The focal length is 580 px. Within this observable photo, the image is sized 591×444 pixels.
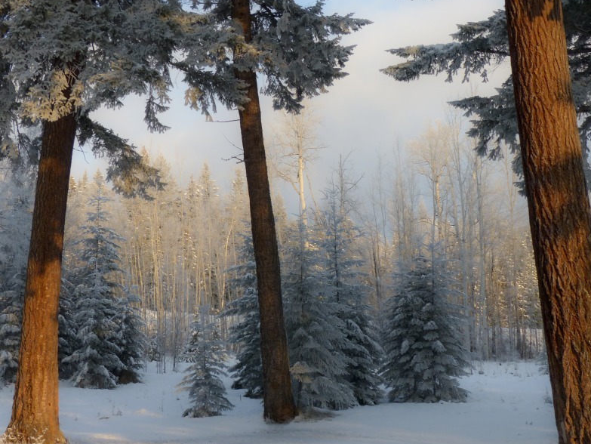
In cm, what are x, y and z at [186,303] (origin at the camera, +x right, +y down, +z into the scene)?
(-717, 539, 3895)

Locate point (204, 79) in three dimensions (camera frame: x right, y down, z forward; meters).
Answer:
(-1.65, -2.59, 10.89)

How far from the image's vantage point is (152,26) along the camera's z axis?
31.0 ft

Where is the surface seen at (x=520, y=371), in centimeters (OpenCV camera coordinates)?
(884, 586, 2235)

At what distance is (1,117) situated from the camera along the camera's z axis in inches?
399

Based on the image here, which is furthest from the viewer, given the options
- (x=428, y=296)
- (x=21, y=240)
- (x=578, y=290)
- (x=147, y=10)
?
(x=21, y=240)

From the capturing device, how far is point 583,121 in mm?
11710

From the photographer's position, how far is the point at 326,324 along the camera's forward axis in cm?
1378

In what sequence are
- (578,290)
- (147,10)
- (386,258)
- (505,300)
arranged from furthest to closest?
(505,300) → (386,258) → (147,10) → (578,290)

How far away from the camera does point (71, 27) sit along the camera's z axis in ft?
30.8

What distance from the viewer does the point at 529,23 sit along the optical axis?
5.27 m

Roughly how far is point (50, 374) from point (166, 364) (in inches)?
776

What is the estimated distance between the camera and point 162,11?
9.56 metres

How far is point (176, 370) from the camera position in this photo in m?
25.8

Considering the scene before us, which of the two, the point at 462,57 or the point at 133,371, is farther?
the point at 133,371

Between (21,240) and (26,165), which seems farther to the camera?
(21,240)

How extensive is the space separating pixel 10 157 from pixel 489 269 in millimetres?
31787

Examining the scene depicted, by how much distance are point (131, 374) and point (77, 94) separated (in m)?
14.0

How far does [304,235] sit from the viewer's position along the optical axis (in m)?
14.5

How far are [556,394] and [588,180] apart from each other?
7649 mm

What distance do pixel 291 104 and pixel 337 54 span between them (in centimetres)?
201

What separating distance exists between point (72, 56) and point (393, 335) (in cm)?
994

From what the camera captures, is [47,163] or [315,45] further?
[315,45]
